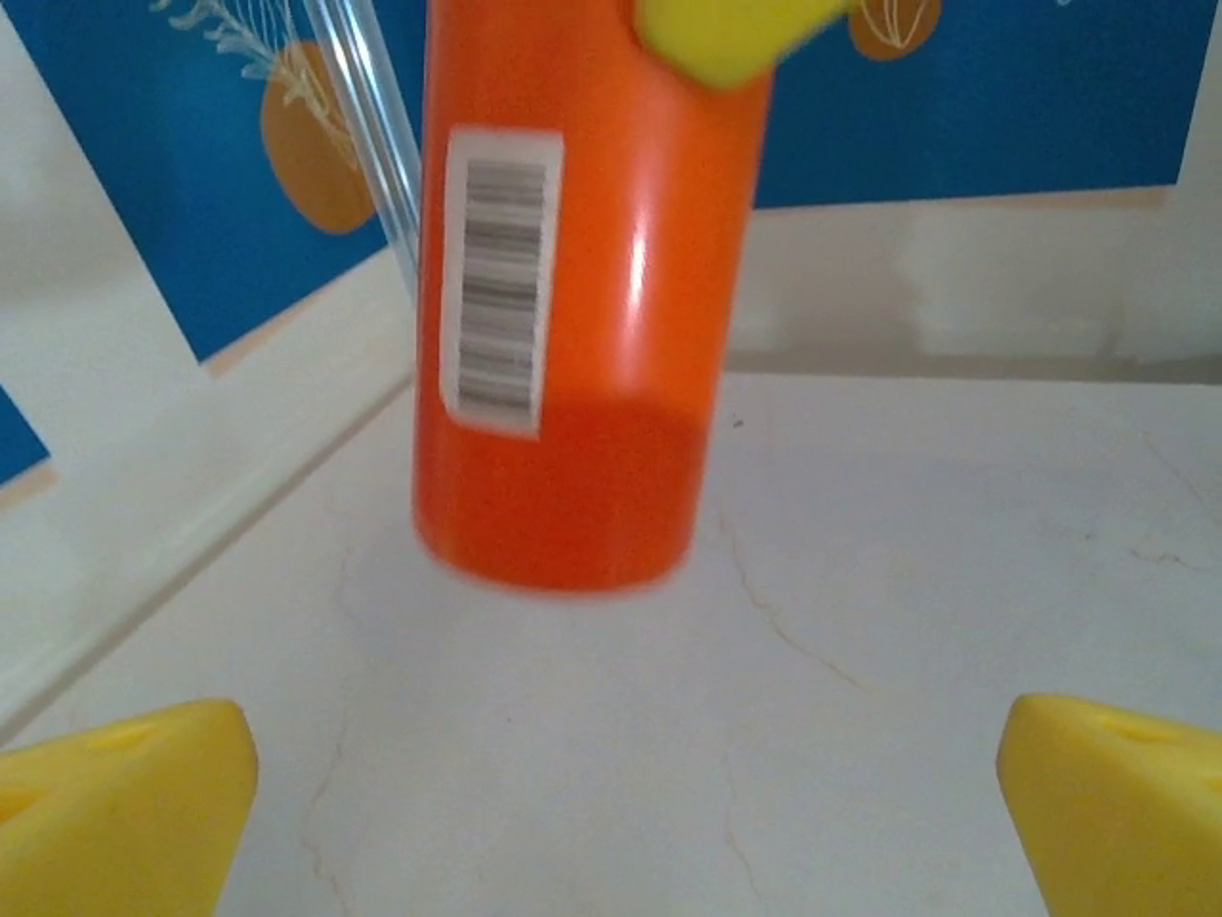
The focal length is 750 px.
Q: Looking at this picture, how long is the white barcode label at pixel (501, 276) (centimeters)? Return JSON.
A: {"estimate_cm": 4}
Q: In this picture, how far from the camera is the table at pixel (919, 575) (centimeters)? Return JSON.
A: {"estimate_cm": 43}
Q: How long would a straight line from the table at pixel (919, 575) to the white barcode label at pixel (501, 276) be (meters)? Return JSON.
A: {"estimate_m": 0.39}
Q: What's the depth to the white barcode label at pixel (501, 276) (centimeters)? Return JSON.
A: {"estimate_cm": 10}
